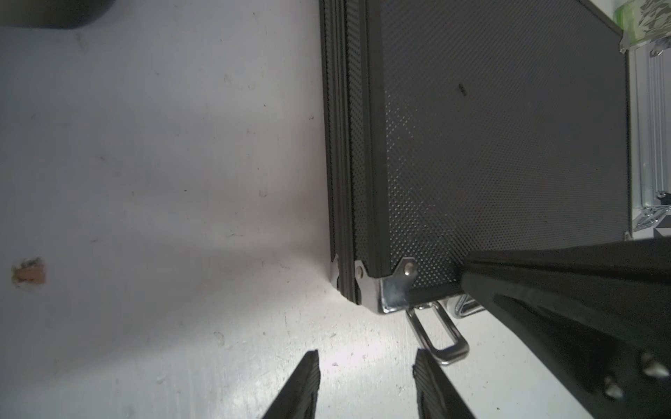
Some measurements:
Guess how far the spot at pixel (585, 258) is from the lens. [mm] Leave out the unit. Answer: 91
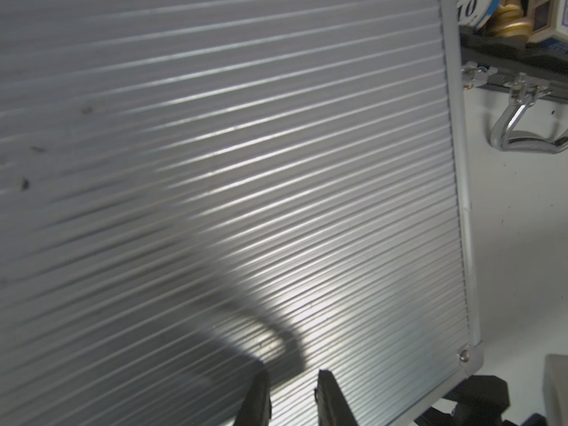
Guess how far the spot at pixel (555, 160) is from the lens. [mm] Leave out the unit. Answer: 255
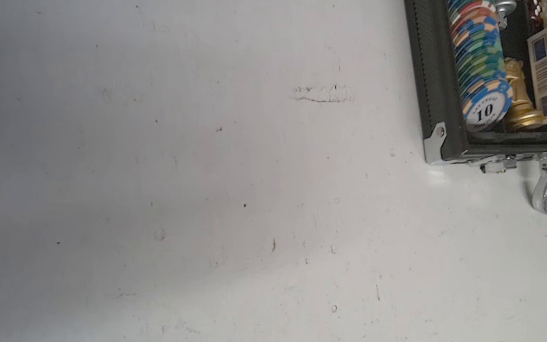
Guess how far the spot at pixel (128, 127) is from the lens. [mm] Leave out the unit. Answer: 178
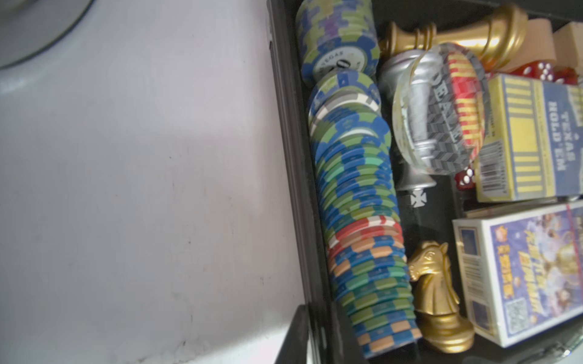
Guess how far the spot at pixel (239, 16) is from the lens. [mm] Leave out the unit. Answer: 127
